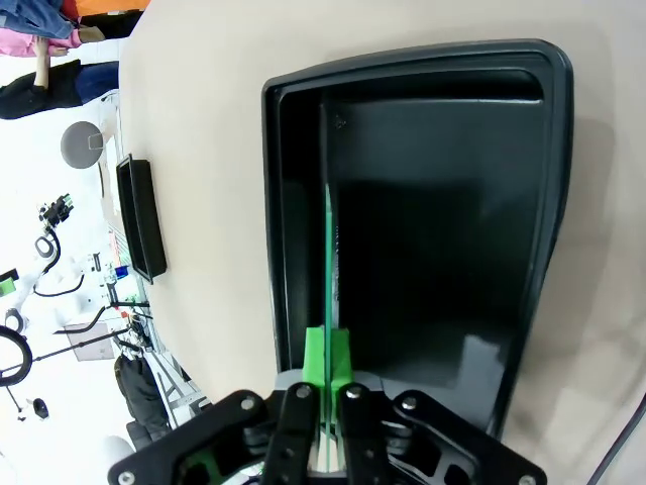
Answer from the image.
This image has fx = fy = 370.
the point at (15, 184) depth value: 2029 mm
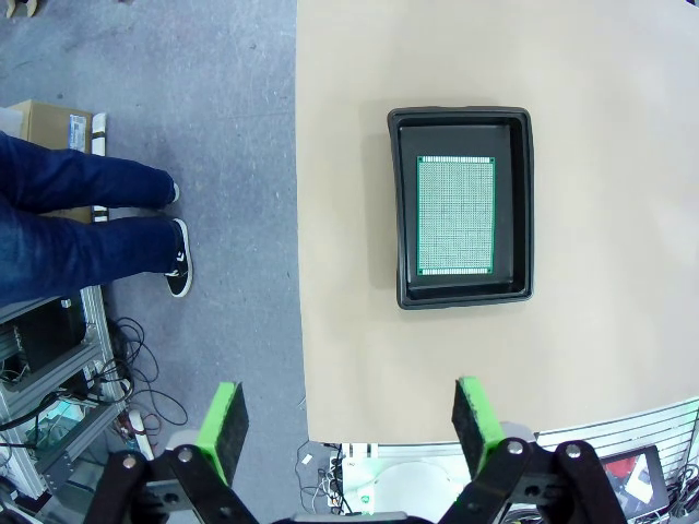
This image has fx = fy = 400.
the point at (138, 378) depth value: 1467 mm
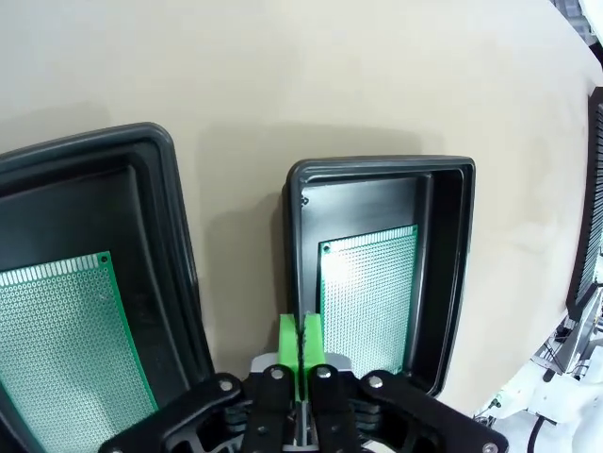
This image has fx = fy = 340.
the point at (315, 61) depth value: 161 mm
